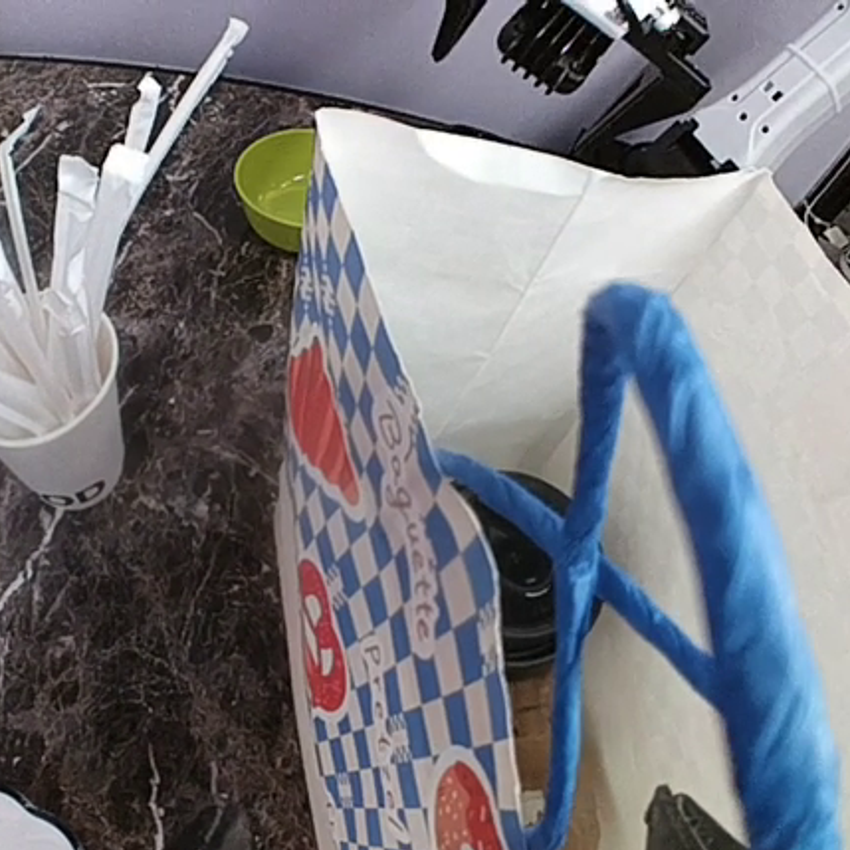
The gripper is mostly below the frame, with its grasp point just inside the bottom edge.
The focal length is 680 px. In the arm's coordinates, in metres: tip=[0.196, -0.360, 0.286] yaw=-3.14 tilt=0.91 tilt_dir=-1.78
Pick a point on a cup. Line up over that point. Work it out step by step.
Cup: at (74, 464)
Going straight down, the gripper lands at: (358, 817)
Gap right in the picture ≈ -0.137 m
Gap up in the picture ≈ 0.154 m
Picture right, in the arm's axes = (cos(yaw), sin(yaw)) = (cos(-3.14), sin(-3.14)) = (-1.000, -0.002)
Picture up, in the arm's axes = (-sin(yaw), cos(yaw)) = (0.002, -1.000)
Move = gap right · picture right + gap up · picture up = -0.137 · (-1.000, -0.002) + 0.154 · (0.002, -1.000) = (0.137, -0.154) m
New position = tip + move = (0.196, -0.360) + (0.137, -0.154) = (0.333, -0.514) m
Length of the move = √(0.137² + (-0.154)²) = 0.206 m
Lined up to begin with (within 0.02 m)? 0.206 ≥ 0.02, so no
